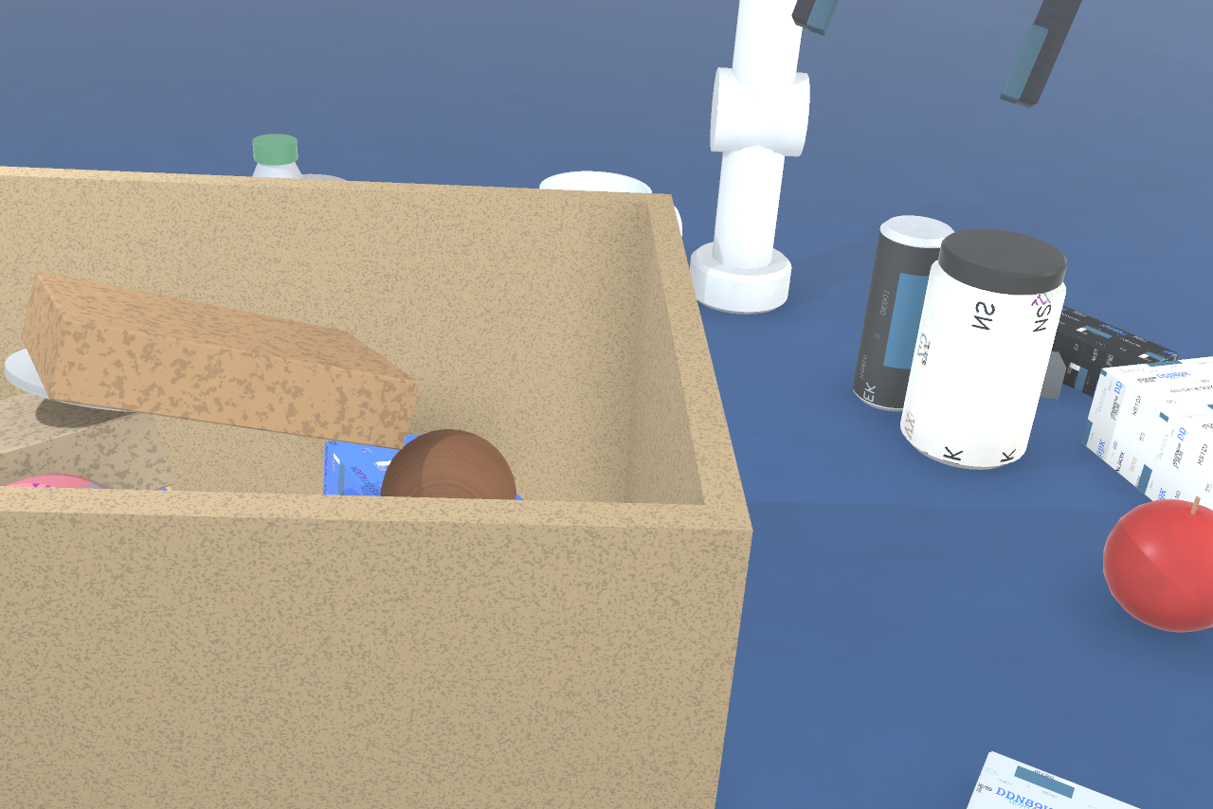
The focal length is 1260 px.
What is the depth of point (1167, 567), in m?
0.67
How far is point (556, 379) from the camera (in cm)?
67.9
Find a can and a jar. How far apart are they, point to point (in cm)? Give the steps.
Can: at (896, 308), depth ~ 87.5 cm
Jar: at (983, 348), depth ~ 80.2 cm
Gap in the image plane ~ 5.0 cm
Depth gap = 87.5 - 80.2 = 7.3 cm
Distance = sqrt(gap in the image plane**2 + depth gap**2) = sqrt(5.0**2 + 7.3**2) = 8.8 cm
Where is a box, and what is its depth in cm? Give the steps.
Location: (211, 364)
Edges: (23, 331), (413, 407)
Span in pixels = sqrt((413 - 23)**2 + (407 - 331)**2) = 397 px
True span ~ 15.8 cm
Depth = focal length * true span / span in pixels = 1260 * 15.8 / 397 = 50.1 cm
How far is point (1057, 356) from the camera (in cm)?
95.1
